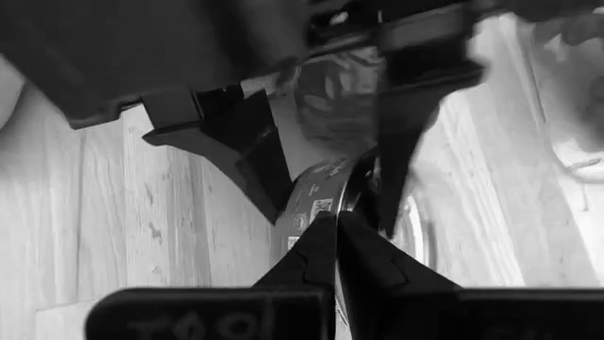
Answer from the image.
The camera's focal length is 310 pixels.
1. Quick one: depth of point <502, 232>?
187 millimeters
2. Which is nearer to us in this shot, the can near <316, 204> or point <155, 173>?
The can near <316, 204>
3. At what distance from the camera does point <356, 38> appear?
81 millimeters
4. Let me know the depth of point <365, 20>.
79 millimeters
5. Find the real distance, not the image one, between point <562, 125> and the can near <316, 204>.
200 millimeters
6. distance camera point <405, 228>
121 millimeters
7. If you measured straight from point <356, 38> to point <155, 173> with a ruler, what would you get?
149 millimeters
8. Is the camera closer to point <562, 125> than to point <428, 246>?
No
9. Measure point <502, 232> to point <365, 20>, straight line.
170 millimeters
